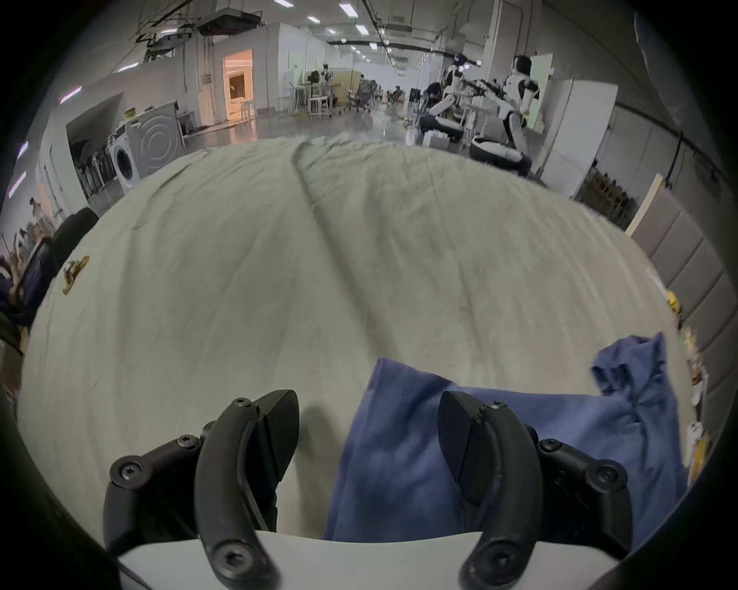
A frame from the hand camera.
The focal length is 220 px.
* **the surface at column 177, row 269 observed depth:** 0.16 m
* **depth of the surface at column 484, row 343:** 0.15 m
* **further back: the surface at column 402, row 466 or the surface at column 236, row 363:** the surface at column 236, row 363
